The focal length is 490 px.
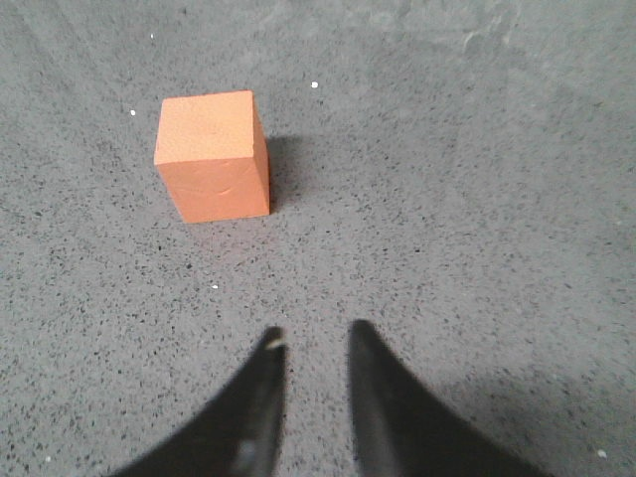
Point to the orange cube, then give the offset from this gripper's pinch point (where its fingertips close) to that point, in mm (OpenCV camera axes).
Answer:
(211,153), offset (-65, -76, 177)

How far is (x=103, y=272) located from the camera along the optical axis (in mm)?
323

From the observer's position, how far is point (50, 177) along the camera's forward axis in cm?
37.7

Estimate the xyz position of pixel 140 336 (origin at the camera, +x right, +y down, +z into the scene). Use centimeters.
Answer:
(-10.5, 6.6, 29.5)

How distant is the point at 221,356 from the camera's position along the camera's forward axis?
0.932 feet

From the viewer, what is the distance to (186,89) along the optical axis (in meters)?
0.426

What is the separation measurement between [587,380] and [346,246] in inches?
6.03

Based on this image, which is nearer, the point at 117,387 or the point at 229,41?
the point at 117,387

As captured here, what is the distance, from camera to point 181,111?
12.50 inches

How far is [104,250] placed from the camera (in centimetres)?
33.4

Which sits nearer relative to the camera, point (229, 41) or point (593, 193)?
point (593, 193)

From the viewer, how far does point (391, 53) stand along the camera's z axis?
1.422 feet

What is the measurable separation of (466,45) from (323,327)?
29.0 centimetres

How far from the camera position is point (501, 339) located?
277 mm

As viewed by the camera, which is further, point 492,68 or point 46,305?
point 492,68

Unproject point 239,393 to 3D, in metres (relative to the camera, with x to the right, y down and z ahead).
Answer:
(-0.012, 0.028, 0.082)

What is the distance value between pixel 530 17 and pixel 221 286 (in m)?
0.368

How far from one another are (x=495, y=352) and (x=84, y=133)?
34.7 centimetres
